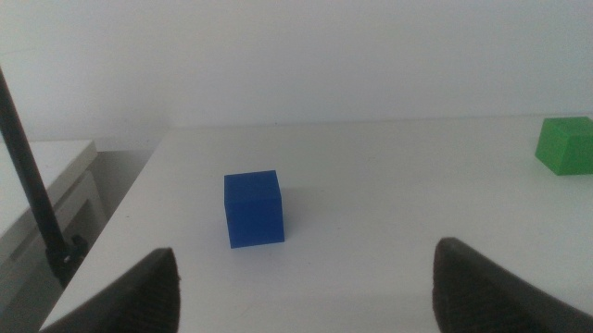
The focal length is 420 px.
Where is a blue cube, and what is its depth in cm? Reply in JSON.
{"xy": [252, 209], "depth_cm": 36.1}
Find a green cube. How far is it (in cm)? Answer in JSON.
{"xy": [565, 145], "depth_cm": 45.6}
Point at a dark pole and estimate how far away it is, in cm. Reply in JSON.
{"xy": [32, 177], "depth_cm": 43.3}
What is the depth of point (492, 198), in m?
0.44
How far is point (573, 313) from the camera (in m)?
0.08
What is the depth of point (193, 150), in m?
0.58
